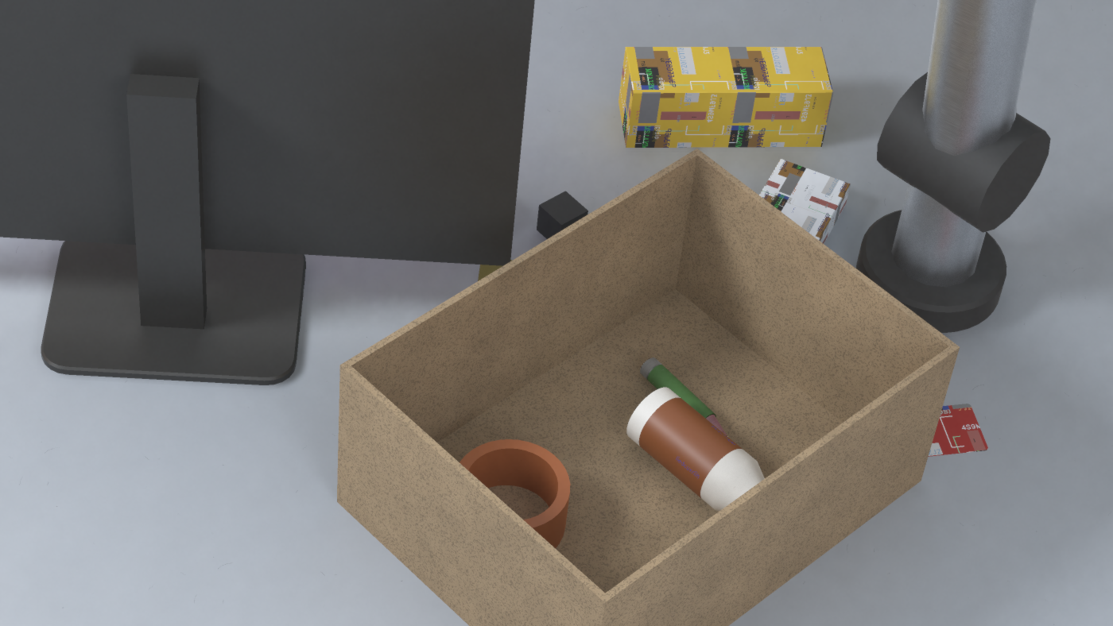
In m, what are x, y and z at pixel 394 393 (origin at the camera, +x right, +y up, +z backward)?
(-0.131, -0.065, -2.027)

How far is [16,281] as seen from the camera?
221.9cm

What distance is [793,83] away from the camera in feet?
7.799

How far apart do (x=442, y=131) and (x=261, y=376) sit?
0.279 m

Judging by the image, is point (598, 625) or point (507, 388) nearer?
point (598, 625)

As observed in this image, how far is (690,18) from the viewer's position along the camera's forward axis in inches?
100.13

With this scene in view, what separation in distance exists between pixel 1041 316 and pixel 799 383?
25.6cm

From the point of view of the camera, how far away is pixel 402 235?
7.010 ft

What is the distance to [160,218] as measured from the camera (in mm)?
2086

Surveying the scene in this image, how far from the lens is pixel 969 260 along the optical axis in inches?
88.28

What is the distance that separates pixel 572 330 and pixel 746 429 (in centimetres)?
17.5

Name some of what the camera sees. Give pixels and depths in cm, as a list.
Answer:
- cube (559, 214): 228.6 cm
- box (724, 97): 236.5 cm

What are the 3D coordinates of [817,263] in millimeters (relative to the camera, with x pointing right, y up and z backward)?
(219, 42, -2097)

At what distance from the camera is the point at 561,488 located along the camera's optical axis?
203.9 cm

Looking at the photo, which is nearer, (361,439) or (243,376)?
(361,439)

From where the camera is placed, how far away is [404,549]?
6.637 ft

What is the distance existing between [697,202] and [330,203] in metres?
0.323

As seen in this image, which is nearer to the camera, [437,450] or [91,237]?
[437,450]
